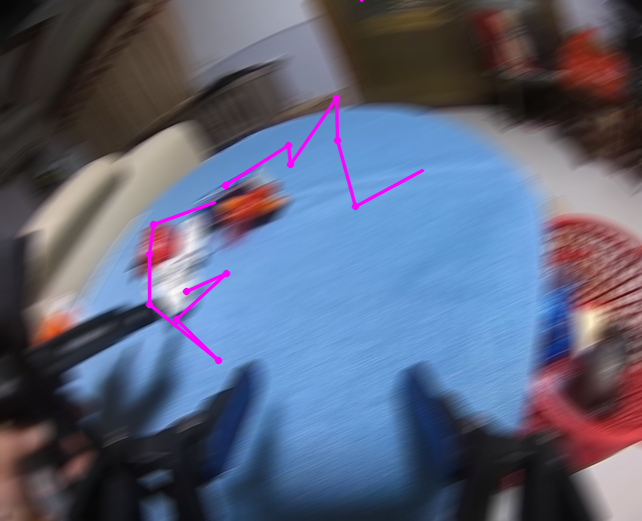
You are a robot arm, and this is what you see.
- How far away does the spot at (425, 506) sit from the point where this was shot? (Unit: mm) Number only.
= 77
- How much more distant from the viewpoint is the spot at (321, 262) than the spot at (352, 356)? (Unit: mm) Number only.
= 70
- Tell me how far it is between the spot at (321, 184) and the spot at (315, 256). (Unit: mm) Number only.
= 125
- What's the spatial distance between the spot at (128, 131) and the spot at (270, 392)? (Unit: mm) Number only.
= 3993
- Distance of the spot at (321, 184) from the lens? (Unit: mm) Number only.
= 317
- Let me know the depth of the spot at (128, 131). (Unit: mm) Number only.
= 2643
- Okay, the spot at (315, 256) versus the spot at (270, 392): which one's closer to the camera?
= spot at (270, 392)
